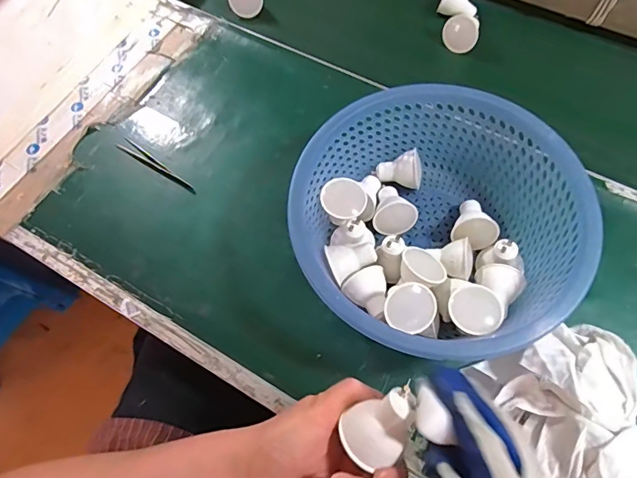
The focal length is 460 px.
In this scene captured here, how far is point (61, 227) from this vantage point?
53.9 centimetres

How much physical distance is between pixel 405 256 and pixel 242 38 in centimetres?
42.5

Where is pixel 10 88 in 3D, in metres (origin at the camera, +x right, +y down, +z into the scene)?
(-0.421, -0.205, 0.622)

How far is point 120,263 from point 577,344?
475 mm

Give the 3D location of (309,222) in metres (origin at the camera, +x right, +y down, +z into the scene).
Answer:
(-0.009, -0.016, 0.443)

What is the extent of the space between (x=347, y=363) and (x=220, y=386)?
0.176m

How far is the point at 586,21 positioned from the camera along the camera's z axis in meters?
0.634

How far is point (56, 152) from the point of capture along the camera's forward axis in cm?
58.2

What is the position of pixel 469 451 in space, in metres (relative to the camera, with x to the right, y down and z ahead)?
(0.086, 0.120, 0.258)

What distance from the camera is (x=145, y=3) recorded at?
0.704 meters

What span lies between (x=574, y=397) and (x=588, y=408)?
0.014 m

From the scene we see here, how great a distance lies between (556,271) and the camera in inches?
16.58

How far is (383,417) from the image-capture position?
28.3 cm

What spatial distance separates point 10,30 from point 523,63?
0.770 m

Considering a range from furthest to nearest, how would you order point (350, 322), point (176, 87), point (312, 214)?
point (176, 87), point (312, 214), point (350, 322)

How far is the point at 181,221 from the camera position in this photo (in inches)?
20.96

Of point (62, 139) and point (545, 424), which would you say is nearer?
point (545, 424)

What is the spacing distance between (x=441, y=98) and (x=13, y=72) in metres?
0.584

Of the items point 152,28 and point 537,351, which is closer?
point 537,351

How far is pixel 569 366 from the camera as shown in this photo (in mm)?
384

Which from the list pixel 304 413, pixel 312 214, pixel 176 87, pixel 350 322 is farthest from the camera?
pixel 176 87

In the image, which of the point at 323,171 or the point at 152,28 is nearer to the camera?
the point at 323,171

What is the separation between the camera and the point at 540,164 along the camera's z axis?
460mm
